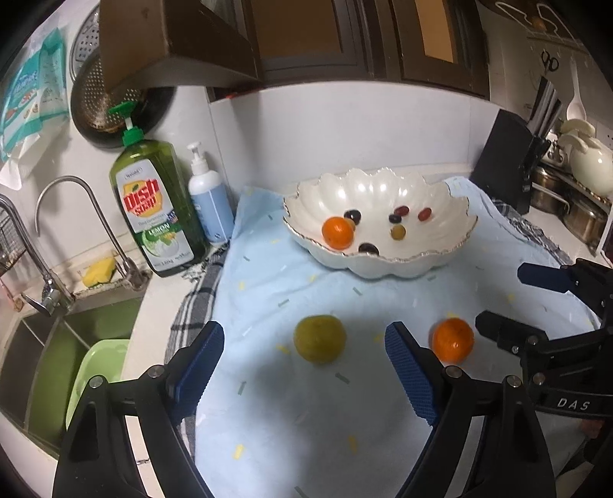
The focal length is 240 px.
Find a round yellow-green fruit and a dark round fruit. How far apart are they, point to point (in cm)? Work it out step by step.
Round yellow-green fruit: pixel (320, 336), depth ~ 19.2 cm
Dark round fruit: pixel (354, 215), depth ~ 37.1 cm
Gap across the image ~ 15.3 cm
Depth gap = 37.1 - 19.2 = 17.9 cm
Distance = sqrt(gap across the image**2 + depth gap**2) = sqrt(15.3**2 + 17.9**2) = 23.5 cm
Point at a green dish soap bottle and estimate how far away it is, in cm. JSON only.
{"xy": [148, 184], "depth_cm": 26.4}
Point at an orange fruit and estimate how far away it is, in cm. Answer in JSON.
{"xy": [452, 338], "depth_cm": 17.5}
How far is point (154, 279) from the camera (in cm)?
36.0
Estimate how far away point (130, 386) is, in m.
0.060
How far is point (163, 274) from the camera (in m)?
0.353
